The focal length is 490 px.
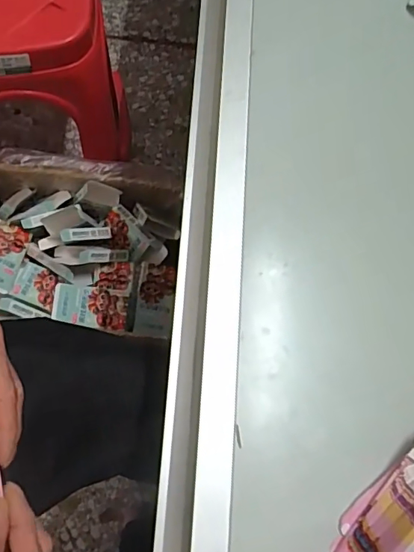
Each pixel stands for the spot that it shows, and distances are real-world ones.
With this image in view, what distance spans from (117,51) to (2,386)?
1170 millimetres

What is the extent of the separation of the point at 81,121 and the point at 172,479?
2.070 ft

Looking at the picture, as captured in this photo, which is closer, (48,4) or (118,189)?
(48,4)

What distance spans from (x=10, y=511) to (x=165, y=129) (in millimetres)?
1050

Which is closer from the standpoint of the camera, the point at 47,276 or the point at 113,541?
the point at 47,276

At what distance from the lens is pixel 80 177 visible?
82.4 cm

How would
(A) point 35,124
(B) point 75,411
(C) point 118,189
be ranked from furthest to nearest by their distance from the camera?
(A) point 35,124, (C) point 118,189, (B) point 75,411

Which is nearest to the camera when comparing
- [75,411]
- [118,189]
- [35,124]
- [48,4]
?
[75,411]

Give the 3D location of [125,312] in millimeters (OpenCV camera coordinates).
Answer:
(-134, 58, 761)

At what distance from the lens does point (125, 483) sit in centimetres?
92.1

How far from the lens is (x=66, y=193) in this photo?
85.2 cm

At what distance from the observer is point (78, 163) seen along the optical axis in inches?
32.54

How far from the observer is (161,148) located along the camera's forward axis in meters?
1.201

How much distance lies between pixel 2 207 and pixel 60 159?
0.433 ft

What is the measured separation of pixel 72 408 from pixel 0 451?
116 mm

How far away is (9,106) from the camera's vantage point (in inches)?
45.02

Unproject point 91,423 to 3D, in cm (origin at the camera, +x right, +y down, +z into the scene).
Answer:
(-10.7, 13.4, 43.0)

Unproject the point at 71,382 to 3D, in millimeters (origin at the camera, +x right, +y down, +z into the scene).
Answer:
(-124, 95, 424)

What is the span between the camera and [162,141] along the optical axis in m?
1.207

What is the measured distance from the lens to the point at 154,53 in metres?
1.269

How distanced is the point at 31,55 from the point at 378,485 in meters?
0.681

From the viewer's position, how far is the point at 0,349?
30.9cm
